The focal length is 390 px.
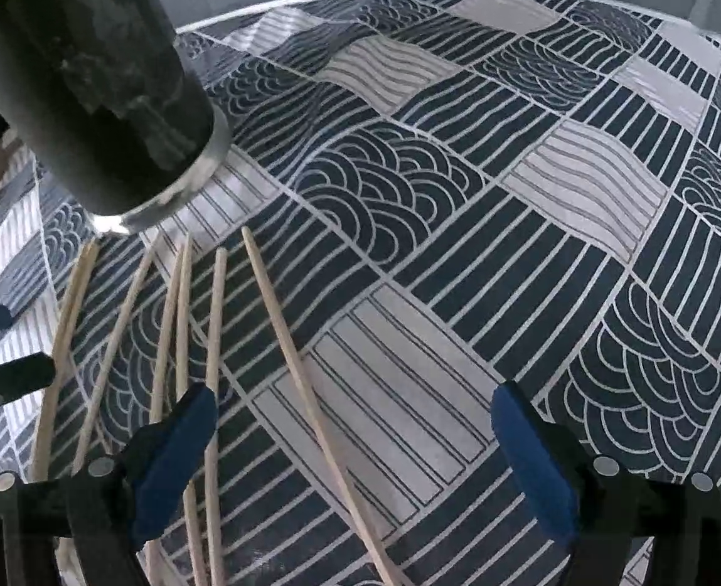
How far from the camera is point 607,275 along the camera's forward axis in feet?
0.47

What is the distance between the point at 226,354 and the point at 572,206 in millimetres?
170

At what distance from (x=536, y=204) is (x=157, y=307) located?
188 millimetres

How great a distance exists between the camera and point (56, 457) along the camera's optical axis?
141 millimetres

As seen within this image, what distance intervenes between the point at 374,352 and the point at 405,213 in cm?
6.6

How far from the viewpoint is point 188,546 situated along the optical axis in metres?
0.12

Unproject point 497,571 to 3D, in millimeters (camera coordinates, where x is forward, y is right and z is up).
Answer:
(102, 48, -96)

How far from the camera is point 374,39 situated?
246mm

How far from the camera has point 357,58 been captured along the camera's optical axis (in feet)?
0.78

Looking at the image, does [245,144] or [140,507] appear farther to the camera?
[245,144]

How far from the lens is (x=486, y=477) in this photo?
0.12 m

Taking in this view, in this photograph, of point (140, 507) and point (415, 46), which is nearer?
point (140, 507)

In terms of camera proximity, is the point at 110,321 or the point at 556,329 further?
the point at 110,321

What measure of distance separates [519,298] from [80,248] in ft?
0.84

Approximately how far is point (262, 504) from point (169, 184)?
6.67 inches

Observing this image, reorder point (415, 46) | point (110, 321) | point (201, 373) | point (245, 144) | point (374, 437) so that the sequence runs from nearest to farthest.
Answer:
point (374, 437)
point (201, 373)
point (110, 321)
point (245, 144)
point (415, 46)

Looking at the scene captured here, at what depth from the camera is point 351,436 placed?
0.436ft

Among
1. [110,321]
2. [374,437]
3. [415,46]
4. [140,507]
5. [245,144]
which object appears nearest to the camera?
[140,507]

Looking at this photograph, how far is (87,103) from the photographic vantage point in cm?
12.7

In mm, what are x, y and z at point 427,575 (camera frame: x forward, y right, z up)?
(104, 23, -95)

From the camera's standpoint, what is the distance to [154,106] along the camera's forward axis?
155mm

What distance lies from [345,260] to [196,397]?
8.9 centimetres

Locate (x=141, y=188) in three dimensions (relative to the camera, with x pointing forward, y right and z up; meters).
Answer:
(0.182, -0.119, 0.057)
